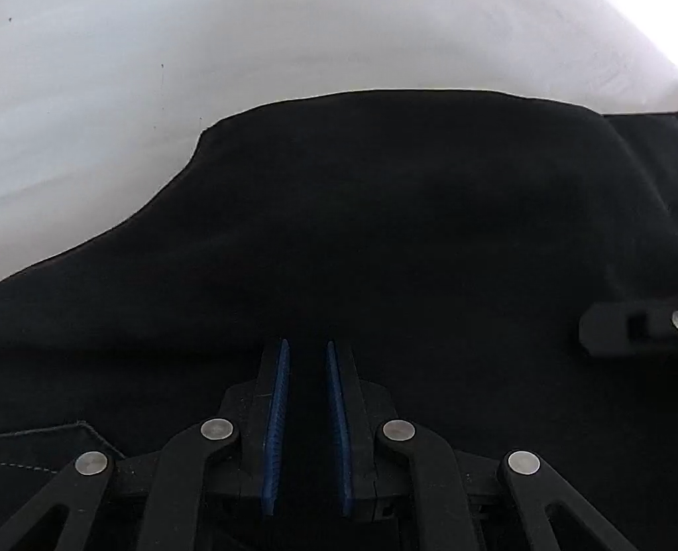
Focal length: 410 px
Prompt: Tell me which of the spot at column 302, row 51 and the spot at column 229, row 301 is more distant from the lens. Return JSON.
Response: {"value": "spot at column 302, row 51"}

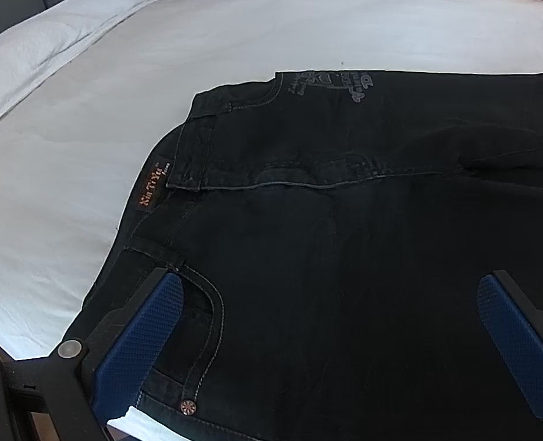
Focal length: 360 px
Prompt: Tell me which of the spot at column 467, row 376 and the spot at column 494, row 41 is more distant from the lens. Return JSON.
Response: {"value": "spot at column 494, row 41"}

